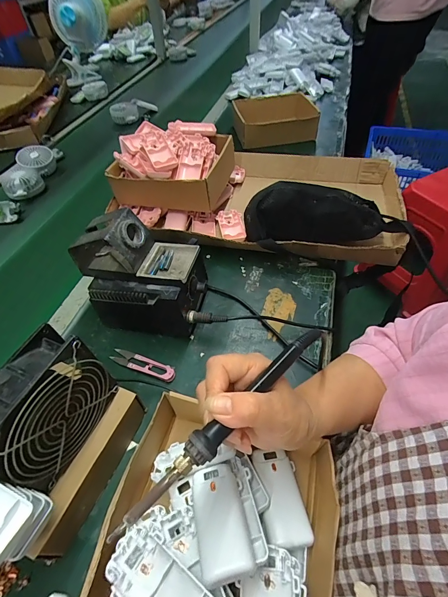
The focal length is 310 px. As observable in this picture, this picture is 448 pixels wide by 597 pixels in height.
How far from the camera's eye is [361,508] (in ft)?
0.844

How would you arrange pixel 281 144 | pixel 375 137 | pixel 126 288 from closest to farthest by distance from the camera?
1. pixel 126 288
2. pixel 281 144
3. pixel 375 137

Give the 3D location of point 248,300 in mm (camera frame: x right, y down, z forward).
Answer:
(41, 3, 513)

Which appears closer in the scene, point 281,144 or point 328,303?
point 328,303

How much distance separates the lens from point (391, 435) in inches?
10.00

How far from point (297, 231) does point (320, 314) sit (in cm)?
15.7

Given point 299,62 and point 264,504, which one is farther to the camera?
point 299,62

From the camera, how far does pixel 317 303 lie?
50.7cm

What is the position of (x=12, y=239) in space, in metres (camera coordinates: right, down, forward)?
(-0.469, -0.132, 0.694)

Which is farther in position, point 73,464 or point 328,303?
point 328,303

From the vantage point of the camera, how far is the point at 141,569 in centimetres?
26.5

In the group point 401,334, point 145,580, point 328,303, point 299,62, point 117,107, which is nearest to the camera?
point 145,580

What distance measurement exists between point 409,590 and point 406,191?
126.6cm

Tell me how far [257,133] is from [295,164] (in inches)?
7.82

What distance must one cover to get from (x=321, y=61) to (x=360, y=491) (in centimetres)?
154.8

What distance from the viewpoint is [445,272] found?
1.148 meters

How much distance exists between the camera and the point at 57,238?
75.7 cm

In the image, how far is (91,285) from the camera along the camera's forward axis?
1.451ft

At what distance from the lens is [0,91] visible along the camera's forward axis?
1.187m

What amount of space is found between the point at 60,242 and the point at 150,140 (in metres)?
0.342

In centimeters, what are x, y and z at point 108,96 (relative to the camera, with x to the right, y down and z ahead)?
(-45.5, -79.6, 123.3)

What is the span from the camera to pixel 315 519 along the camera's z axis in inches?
12.25

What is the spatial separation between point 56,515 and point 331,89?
1391 millimetres
